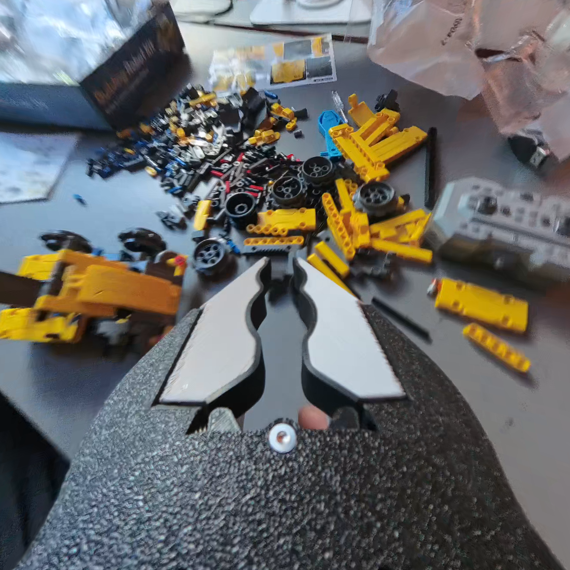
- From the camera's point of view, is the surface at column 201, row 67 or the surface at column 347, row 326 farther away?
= surface at column 201, row 67
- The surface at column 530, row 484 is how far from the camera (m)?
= 0.140
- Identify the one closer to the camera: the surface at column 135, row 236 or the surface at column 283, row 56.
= surface at column 135, row 236
